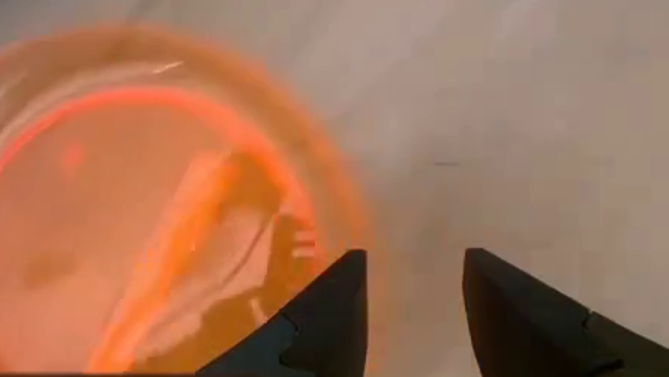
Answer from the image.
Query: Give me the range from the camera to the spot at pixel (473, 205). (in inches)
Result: ~6 inches
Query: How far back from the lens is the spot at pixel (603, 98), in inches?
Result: ~6 inches
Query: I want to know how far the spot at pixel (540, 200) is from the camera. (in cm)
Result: ~14 centimeters
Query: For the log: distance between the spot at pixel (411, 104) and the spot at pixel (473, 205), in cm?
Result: ~4 centimeters
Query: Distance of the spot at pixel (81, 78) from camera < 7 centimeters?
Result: nope
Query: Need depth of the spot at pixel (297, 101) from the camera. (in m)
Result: ~0.15 meters
